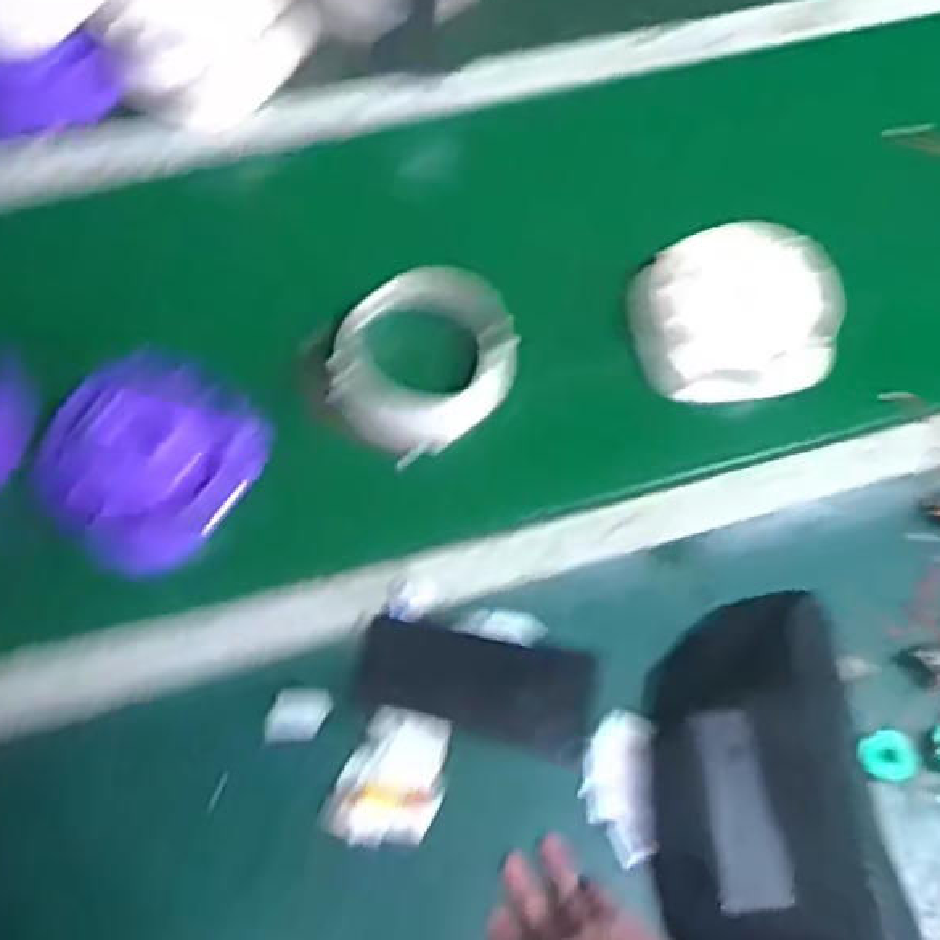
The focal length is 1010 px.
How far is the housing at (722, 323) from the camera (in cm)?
81.3
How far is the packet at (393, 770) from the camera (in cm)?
67.4
